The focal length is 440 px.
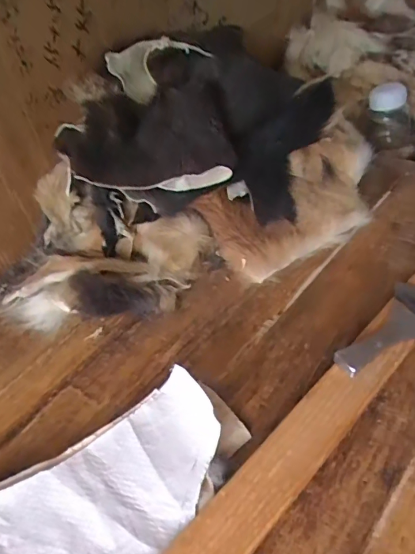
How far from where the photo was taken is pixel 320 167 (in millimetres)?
595

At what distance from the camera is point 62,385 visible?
45.6 cm

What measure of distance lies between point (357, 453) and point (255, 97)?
1.379ft

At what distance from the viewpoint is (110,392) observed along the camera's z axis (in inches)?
17.39

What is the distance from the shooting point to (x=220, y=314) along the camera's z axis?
19.32 inches

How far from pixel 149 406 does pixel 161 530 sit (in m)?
0.097

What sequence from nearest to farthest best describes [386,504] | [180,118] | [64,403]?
[386,504], [64,403], [180,118]

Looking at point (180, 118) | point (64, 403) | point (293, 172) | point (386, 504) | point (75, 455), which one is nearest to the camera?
point (386, 504)

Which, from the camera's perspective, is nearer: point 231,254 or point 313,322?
point 313,322

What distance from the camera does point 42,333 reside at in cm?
51.2

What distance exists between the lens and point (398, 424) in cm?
37.3

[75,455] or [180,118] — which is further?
[180,118]

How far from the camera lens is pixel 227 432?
38.0cm

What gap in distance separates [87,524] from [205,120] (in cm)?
43.0

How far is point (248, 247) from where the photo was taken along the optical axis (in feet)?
1.725

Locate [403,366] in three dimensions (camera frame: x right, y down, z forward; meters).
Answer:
(0.182, 0.083, 0.407)

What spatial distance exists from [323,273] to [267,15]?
589 mm

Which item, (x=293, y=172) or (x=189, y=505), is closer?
(x=189, y=505)

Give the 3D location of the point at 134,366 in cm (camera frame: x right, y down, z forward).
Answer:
(-7.7, 9.4, 46.0)

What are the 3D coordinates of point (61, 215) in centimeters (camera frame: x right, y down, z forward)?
(-19.6, -8.3, 58.9)

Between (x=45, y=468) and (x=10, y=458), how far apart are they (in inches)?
2.40

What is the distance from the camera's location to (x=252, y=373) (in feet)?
1.412

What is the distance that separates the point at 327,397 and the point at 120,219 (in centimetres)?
32.6
